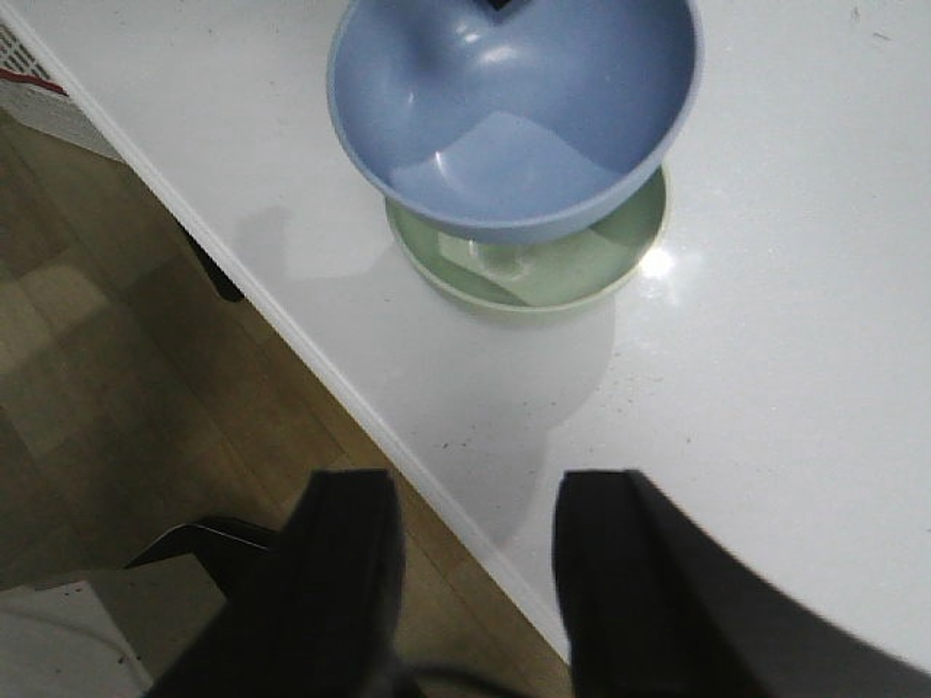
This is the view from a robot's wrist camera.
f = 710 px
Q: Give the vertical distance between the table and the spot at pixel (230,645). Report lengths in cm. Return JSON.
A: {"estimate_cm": 25.7}
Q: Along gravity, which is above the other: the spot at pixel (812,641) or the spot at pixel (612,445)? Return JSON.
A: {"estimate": "spot at pixel (812,641)"}
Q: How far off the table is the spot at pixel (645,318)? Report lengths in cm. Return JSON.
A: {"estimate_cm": 0.0}
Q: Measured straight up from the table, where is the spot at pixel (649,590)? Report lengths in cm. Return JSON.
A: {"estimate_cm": 24.9}
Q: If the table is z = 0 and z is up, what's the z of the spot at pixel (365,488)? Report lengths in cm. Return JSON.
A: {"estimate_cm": 23.7}
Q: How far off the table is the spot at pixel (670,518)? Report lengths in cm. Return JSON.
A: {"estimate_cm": 24.3}
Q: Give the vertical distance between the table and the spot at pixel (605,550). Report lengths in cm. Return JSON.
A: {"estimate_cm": 24.4}
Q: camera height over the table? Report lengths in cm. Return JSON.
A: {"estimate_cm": 34.0}
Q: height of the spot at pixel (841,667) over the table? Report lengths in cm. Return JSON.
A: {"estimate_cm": 26.5}
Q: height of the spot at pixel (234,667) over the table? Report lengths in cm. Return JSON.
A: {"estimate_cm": 26.0}
